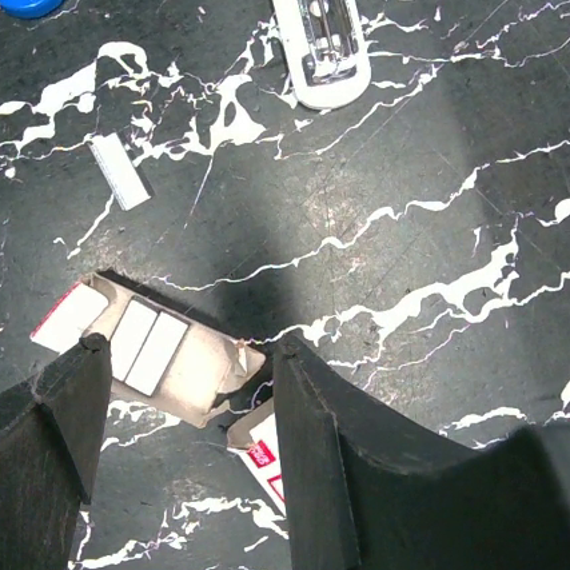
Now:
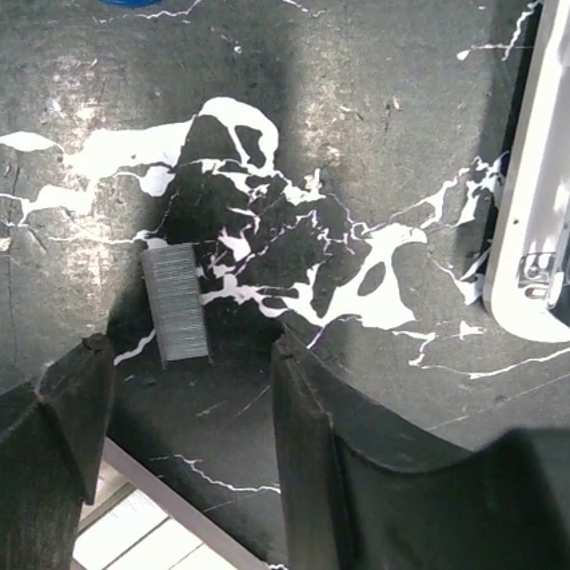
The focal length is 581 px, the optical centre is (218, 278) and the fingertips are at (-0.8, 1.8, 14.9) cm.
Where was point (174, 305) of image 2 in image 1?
[119, 172]
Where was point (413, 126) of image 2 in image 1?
[216, 19]
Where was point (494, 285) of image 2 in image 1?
[295, 83]
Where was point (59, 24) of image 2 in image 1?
[10, 38]
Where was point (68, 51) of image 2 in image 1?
[19, 50]
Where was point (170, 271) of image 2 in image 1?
[110, 153]
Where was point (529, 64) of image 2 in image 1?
out of view
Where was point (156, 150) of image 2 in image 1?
[81, 85]
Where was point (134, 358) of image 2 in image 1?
[106, 217]
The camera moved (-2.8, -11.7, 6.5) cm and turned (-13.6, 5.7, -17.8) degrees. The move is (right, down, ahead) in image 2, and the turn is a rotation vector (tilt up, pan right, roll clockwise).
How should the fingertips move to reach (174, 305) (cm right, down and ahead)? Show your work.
In image 1: (119, 172)
Lens distortion: small
Without the rotation = (119, 172) rotated by (13.6, -5.7, 17.8) degrees = (112, -20)
Parallax in y = -20 − 305 = -325 px
Pixels from centre = -20 − 278 = -298 px
Depth = (focal length × move down − pixels from centre × move ahead) / parallax = (581 × (-11.7) − (-298) × 6.5) / (-325) = (-6797.7 − (-1937)) / (-325) = -4860.7 / (-325) = 15.0 cm
Right of the camera = (x − centre x) × depth / focal length = (174 − 218) × 15.0 / 581 = -1.1 cm
Down from the camera = (y − centre y) × depth / focal length = (305 − 278) × 15.0 / 581 = 0.7 cm
Offset = (right, down, depth) − fingertips = (-1.1, 0.7, 15.0) − (-0.8, 1.8, 14.9) = (-0.3, -1.1, 0.1) cm
Between the fingers? maybe
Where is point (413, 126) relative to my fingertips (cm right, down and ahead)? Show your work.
In image 1: (216, 19)
Lens distortion: small
Without the rotation = (216, 19) rotated by (13.6, -5.7, 17.8) degrees = (269, -162)
Parallax in y = -162 − 126 = -288 px
Pixels from centre = -162 − 278 = -440 px
Depth = (focal length × move down − pixels from centre × move ahead) / parallax = (581 × (-11.7) − (-440) × 6.5) / (-288) = (-6797.7 − (-2860)) / (-288) = -3937.7 / (-288) = 13.7 cm
Right of the camera = (x − centre x) × depth / focal length = (413 − 218) × 13.7 / 581 = 4.6 cm
Down from the camera = (y − centre y) × depth / focal length = (126 − 278) × 13.7 / 581 = -3.6 cm
Offset = (right, down, depth) − fingertips = (4.6, -3.6, 13.7) − (-0.8, 1.8, 14.9) = (5.4, -5.4, -1.2) cm
Between the fingers? no
